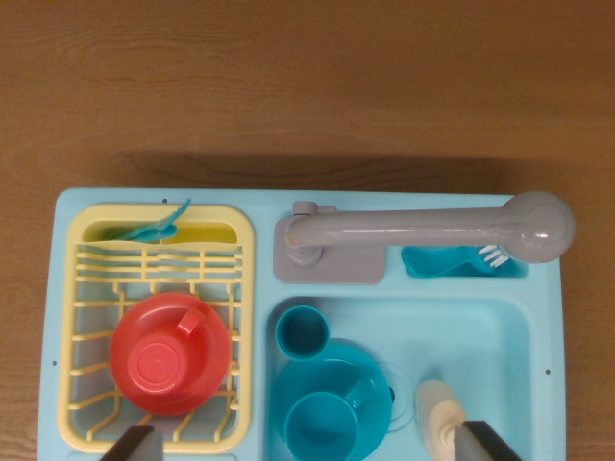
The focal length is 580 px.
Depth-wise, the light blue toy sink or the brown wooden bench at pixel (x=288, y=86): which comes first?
the light blue toy sink
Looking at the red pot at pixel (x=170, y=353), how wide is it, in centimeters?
9.6cm
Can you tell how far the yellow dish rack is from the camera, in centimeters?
46.8cm
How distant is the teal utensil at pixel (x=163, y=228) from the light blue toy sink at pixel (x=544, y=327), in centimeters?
29.3cm
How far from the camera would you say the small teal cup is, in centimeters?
49.5cm
